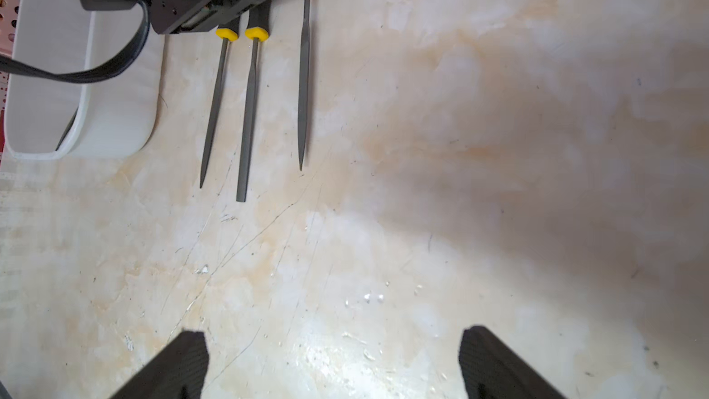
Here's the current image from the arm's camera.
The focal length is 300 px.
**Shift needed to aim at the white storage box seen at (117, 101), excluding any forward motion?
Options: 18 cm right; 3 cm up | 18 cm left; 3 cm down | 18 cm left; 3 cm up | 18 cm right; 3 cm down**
18 cm left; 3 cm up

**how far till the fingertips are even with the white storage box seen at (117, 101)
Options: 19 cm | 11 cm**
19 cm

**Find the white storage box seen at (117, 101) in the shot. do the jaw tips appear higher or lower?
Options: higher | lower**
lower

